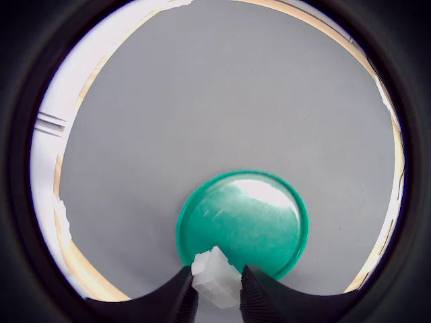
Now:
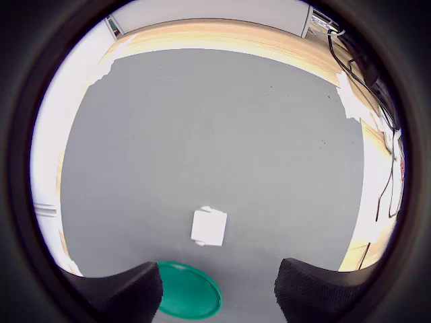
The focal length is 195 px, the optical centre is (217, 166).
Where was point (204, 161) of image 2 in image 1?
[310, 75]
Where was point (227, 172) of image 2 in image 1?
[329, 91]
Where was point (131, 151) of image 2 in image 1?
[230, 47]
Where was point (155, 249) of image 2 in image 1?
[244, 156]
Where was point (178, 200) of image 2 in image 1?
[287, 98]
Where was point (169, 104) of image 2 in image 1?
[271, 31]
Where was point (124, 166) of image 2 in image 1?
[217, 57]
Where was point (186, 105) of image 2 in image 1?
[287, 37]
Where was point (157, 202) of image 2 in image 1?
[262, 94]
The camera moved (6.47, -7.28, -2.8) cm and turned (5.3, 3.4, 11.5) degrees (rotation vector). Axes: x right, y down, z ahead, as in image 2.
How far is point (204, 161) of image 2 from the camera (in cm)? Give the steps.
Same point in image 1: (310, 75)
Lens distortion: too large to triangulate
Estimated depth ~ 15.7 cm
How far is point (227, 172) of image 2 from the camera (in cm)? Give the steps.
Same point in image 1: (329, 91)
Lens distortion: too large to triangulate
Estimated depth ~ 15.4 cm
